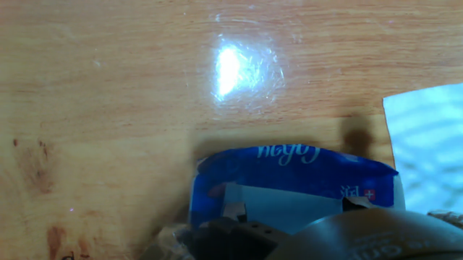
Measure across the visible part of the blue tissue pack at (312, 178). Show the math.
Real span ≈ 13.4 cm
Opposite edges: (192, 190), (396, 171)
Span in pixels = √((396 - 192)² + (190 - 171)²) = 205 px
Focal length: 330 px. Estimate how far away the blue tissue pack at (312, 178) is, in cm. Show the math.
Depth = focal length × real span / span in pixels = 330 × 13.4 / 205 = 21.6 cm
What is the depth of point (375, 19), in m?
0.248
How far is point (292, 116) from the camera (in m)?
0.252
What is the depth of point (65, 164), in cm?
25.0
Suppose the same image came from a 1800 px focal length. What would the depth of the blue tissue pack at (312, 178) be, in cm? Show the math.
Depth = focal length × real span / span in pixels = 1800 × 13.4 / 205 = 117.7 cm
